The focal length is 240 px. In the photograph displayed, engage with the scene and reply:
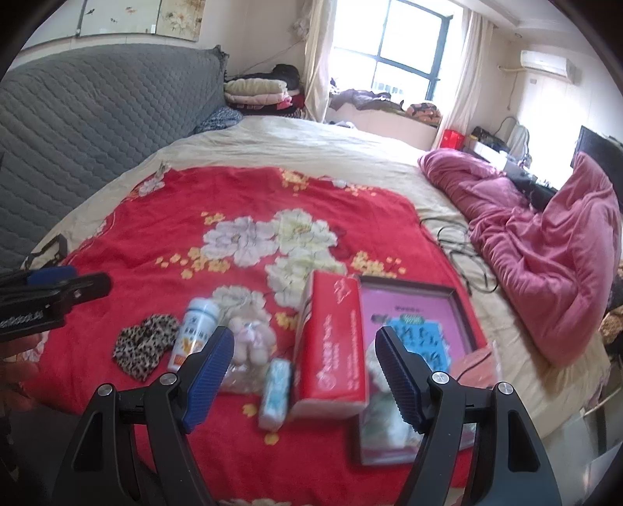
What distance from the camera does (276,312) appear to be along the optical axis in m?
0.36

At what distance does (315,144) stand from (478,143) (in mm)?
2541

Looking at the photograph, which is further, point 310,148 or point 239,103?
point 239,103

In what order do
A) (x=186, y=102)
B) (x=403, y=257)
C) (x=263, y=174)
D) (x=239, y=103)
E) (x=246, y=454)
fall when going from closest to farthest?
(x=246, y=454) < (x=403, y=257) < (x=263, y=174) < (x=186, y=102) < (x=239, y=103)

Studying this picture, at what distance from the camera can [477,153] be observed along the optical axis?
86.02 inches

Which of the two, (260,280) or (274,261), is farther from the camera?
(274,261)

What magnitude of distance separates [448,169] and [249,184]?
2.768ft

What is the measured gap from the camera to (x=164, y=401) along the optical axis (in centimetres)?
6.1

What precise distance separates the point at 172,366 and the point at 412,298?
409 mm

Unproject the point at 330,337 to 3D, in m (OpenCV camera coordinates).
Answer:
(0.027, 0.079, 0.257)

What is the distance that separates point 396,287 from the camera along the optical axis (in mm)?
426

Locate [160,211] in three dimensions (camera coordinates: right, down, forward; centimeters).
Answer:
(-37.2, -13.9, 51.8)

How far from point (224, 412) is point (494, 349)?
1.237 feet

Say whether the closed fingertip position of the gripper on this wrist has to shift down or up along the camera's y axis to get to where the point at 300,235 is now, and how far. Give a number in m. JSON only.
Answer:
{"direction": "up", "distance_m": 0.104}

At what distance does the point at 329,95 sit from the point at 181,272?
2773 mm

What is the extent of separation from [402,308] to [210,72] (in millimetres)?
1834

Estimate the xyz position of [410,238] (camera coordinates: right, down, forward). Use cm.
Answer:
(27.1, -7.3, 58.7)

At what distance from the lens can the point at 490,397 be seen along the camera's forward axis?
0.06 m

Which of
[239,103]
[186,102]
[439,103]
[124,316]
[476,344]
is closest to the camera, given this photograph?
[124,316]

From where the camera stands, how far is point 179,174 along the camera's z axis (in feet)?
2.10

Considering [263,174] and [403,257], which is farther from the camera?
[263,174]

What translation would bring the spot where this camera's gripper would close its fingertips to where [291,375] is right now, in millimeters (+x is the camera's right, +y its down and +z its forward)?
(-19, 88, 124)

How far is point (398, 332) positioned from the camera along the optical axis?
366 millimetres

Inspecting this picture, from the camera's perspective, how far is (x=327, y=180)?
2.331 ft

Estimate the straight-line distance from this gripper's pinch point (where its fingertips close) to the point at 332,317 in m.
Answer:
0.15

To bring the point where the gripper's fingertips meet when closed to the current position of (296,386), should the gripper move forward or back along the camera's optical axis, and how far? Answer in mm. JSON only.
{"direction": "forward", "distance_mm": 99}

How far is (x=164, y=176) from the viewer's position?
62.5 centimetres
